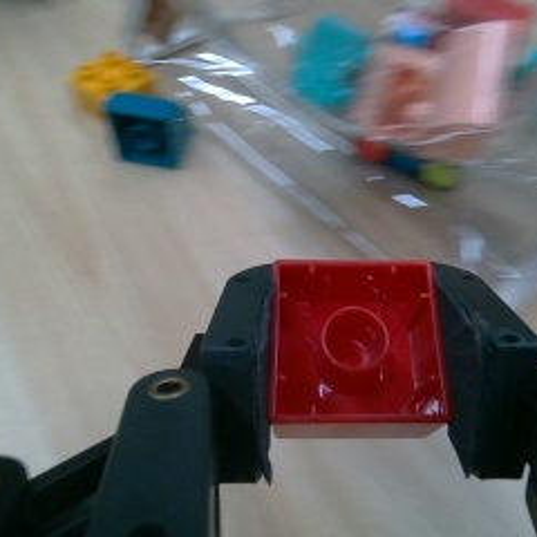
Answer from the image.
the red toy brick at (359, 372) observed depth: 8.6 centimeters
width of the blue brick at (151, 121): 3.4 centimeters
sensor-to-blue brick at (151, 121) distance: 22.2 centimeters
